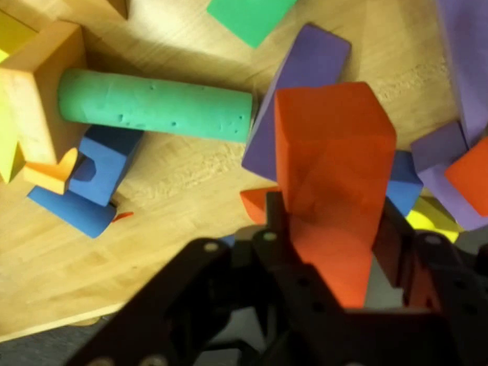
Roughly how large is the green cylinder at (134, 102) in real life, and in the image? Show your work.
Real size ≈ 12.8 cm
Edges: (58, 93), (250, 118)
Size in the image = √((250 - 58)² + (118 - 93)²) = 194 px
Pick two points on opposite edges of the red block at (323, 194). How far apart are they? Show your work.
Real size ≈ 3.7 cm
Edges: (283, 196), (385, 193)
Size in the image = √((385 - 283)² + (196 - 193)²) = 102 px
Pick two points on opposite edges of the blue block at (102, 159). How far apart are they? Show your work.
Real size ≈ 4.0 cm
Edges: (79, 150), (126, 170)
Size in the image = √((126 - 79)² + (170 - 150)²) = 51 px
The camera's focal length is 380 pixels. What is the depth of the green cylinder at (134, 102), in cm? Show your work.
Depth = focal length · real size / size in the image = 380 · 12.8 / 194 = 25.1 cm
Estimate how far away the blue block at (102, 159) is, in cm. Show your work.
Depth = focal length · real size / size in the image = 380 · 4.0 / 51 = 29.8 cm
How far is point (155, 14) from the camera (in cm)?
26.1
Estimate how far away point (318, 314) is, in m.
0.085
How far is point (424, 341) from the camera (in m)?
0.085
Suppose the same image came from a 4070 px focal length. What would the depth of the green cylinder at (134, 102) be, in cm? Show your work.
Depth = focal length · real size / size in the image = 4070 · 12.8 / 194 = 268.5 cm
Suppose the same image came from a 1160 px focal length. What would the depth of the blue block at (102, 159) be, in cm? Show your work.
Depth = focal length · real size / size in the image = 1160 · 4.0 / 51 = 91.0 cm
